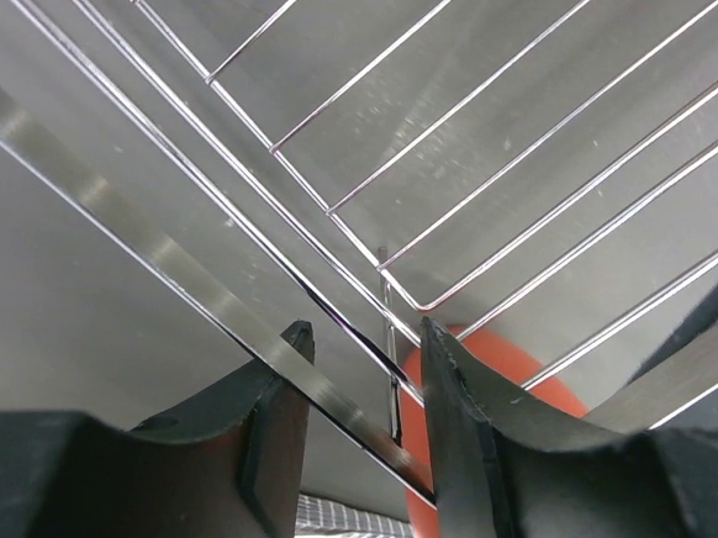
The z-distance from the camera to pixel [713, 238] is 23 centimeters.
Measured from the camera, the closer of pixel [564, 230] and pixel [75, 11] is pixel [75, 11].
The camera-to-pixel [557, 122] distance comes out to 20 centimeters.
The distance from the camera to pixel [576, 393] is 26 centimeters.
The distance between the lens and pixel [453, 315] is 23 centimeters.
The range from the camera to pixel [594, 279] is 23 centimeters.
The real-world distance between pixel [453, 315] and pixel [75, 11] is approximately 19 centimeters.
